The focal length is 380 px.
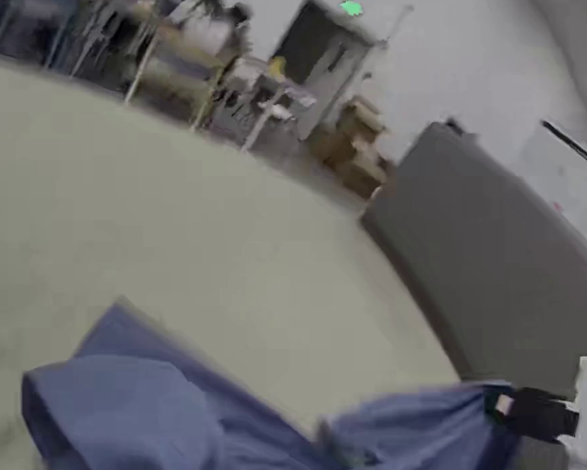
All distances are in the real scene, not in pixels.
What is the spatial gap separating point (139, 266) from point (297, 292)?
0.34m

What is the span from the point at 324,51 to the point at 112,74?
4.16m

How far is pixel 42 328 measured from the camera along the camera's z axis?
33.9cm

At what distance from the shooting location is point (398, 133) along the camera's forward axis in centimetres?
747.6

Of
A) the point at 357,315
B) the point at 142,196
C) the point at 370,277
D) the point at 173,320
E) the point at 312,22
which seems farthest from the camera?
the point at 312,22

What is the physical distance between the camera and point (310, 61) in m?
6.63

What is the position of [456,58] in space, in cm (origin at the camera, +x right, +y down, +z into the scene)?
(338.1, -344.1, 690.3)

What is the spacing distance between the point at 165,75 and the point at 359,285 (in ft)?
7.30

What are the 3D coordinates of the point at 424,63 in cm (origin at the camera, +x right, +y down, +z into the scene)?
(262.7, -319.4, 676.9)

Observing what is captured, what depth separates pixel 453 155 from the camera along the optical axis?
1.28m

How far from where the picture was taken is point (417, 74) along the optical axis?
685.6cm

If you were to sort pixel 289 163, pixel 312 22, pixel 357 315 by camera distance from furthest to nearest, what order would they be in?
pixel 312 22 > pixel 289 163 > pixel 357 315

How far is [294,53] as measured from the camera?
6442 mm

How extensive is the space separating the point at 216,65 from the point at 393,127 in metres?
5.48

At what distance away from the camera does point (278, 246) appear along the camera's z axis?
2.919 ft

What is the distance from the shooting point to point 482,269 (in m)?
1.06

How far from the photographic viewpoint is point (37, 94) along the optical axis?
2.906 ft

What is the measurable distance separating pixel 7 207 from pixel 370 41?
270.00 inches

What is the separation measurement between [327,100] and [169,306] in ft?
22.04

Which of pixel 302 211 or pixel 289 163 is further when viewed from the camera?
pixel 289 163

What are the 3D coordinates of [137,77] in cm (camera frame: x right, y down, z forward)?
(-100.9, -115.4, 245.4)

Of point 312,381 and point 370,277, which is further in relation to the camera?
point 370,277

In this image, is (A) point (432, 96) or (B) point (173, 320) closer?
(B) point (173, 320)
